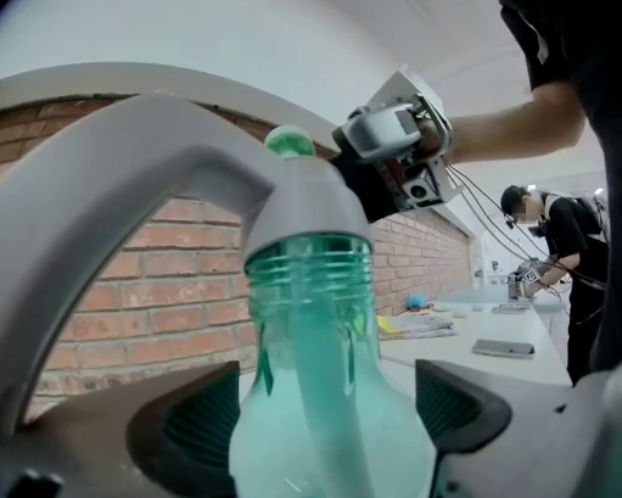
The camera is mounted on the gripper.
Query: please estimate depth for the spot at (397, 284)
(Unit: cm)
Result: 81.3 centimetres
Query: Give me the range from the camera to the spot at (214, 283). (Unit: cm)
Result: 39.4 centimetres
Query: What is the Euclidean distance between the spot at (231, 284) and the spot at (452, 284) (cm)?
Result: 182.4 centimetres
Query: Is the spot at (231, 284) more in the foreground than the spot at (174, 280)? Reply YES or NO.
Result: NO
